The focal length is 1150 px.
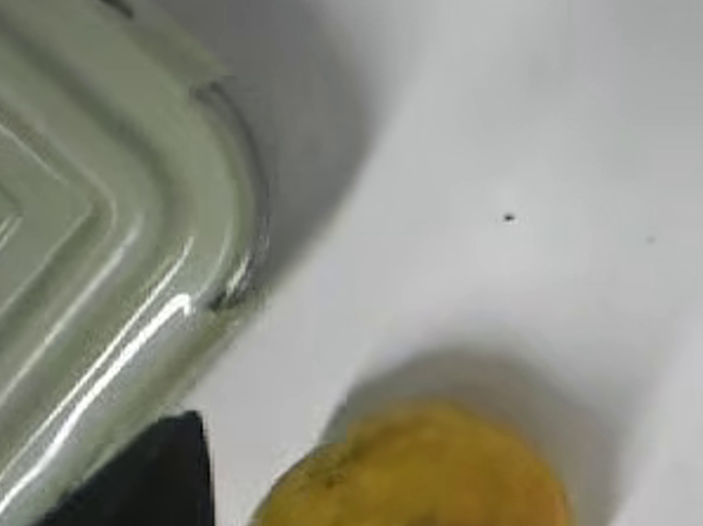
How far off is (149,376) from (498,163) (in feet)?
0.292

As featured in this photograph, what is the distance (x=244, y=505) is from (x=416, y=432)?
0.066m

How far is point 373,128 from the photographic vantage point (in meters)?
0.265

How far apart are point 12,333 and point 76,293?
1.5cm

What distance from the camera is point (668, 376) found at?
0.253m

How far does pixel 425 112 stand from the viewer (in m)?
0.261

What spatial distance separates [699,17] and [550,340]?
3.10 inches

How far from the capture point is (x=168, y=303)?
22.1 centimetres

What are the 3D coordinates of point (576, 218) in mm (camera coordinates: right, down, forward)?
(50, -10, 255)

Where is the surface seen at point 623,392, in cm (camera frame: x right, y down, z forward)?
(6.1, 2.9, 25.6)

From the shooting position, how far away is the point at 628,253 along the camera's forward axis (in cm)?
25.2

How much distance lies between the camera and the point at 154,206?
21.7 cm

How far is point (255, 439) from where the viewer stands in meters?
0.282

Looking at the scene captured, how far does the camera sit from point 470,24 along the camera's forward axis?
257 mm

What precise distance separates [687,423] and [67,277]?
134 mm

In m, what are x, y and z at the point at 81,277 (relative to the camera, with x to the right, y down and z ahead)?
(-0.049, 0.003, 0.222)

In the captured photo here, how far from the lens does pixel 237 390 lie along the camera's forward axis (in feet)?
0.926

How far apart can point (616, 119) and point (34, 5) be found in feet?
0.393
